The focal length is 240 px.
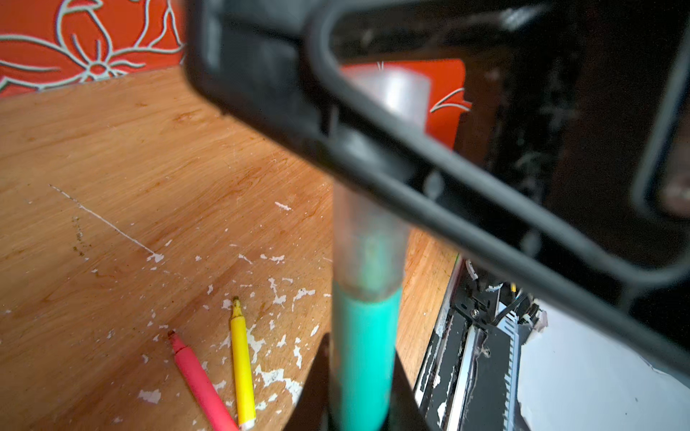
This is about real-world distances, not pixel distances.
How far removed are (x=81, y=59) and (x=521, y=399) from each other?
88.1cm

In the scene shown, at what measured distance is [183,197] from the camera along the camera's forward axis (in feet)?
1.181

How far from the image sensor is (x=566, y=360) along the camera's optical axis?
388 mm

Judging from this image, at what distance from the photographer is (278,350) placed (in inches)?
11.04

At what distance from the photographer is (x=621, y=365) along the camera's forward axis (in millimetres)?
415

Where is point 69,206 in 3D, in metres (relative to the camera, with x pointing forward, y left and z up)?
(0.306, 0.356, 0.001)

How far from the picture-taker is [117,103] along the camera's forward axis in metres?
0.426

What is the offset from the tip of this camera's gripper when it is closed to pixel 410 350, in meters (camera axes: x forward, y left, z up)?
(0.232, -0.081, -0.130)

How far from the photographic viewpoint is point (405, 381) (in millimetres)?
77

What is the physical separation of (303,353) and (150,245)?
0.231 metres

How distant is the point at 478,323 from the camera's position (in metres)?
0.378

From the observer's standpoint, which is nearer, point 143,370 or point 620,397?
point 143,370

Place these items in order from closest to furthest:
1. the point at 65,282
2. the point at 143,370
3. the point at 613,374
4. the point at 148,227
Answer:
the point at 143,370 < the point at 65,282 < the point at 148,227 < the point at 613,374

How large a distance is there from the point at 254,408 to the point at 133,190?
314mm

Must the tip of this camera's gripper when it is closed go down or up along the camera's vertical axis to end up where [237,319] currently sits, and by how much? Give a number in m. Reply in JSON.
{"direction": "down", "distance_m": 0.069}

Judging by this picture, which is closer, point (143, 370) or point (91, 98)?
point (143, 370)

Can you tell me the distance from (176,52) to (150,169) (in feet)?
1.132

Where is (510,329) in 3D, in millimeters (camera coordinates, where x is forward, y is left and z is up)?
(392, -258, -186)

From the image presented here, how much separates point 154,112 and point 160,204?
205 mm

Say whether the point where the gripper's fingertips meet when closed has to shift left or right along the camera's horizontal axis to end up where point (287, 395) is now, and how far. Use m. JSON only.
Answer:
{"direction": "left", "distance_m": 0.067}

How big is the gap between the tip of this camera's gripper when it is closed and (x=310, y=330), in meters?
0.235

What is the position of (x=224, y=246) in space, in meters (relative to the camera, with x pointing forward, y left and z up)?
(0.335, 0.175, -0.050)

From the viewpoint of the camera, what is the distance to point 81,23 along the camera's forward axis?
0.414 m

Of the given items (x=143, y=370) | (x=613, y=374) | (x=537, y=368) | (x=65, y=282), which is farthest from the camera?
(x=613, y=374)

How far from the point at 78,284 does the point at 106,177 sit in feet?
0.497

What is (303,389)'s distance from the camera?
74 millimetres

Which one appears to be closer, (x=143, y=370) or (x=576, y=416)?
(x=143, y=370)
